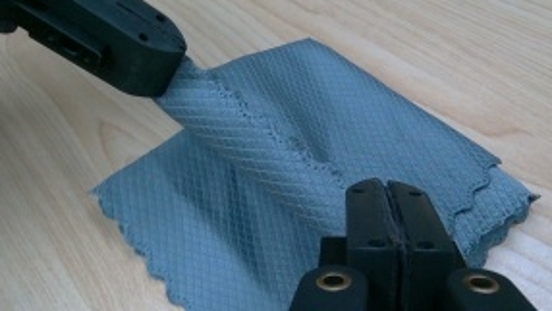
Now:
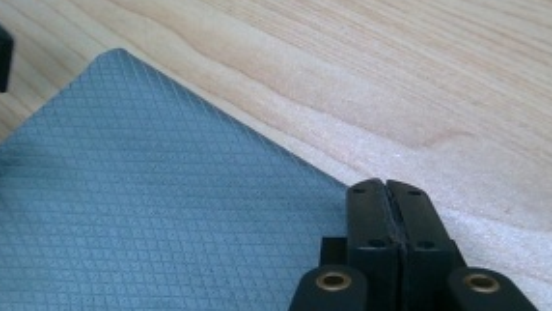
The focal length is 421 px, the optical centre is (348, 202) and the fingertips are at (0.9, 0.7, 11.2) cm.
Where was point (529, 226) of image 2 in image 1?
out of view
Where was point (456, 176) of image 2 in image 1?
[515, 157]
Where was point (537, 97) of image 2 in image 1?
out of view
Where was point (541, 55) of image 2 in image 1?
out of view
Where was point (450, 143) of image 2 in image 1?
[513, 136]
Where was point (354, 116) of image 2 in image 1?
[447, 112]
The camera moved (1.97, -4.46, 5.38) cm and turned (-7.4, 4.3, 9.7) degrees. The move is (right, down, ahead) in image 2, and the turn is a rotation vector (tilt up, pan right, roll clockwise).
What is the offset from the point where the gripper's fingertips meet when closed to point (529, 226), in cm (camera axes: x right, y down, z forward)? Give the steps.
Same point in image 1: out of view, so can't triangulate
Depth ~ 11.3 cm
Right of the camera = (x - centre x) * depth / focal length = (529 - 348) * 11.3 / 421 = 4.9 cm
Down from the camera = (y - centre y) * depth / focal length = (226 - 202) * 11.3 / 421 = 0.6 cm
From the fingertips = (right, down, depth) - fingertips = (4.9, 0.6, 11.3) - (0.9, 0.7, 11.2) = (4.0, -0.1, 0.1) cm
Is that point where the fingertips would close? maybe
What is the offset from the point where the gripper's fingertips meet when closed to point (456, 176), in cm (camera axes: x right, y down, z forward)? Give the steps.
Same point in image 1: (515, 157)
Lens distortion: small
With the camera's turn undone = (515, 157) rotated by (7.4, -4.3, -9.7) degrees = (469, 78)
Disparity in y = 78 - 176 = -98 px
Pixels from centre = 78 - 202 = -124 px
Depth = (focal length * move down - pixels from centre * move ahead) / disparity = (421 * (-4.46) - (-124) * 5.38) / (-98) = (-1877.66 - (-667.12)) / (-98) = -1210.54 / (-98) = 12.4 cm
Right of the camera = (x - centre x) * depth / focal length = (456 - 348) * 12.4 / 421 = 3.2 cm
Down from the camera = (y - centre y) * depth / focal length = (176 - 202) * 12.4 / 421 = -0.8 cm
From the fingertips = (right, down, depth) - fingertips = (3.2, -0.8, 12.4) - (0.9, 0.7, 11.2) = (2.3, -1.5, 1.2) cm
Is that point where the fingertips would close? maybe
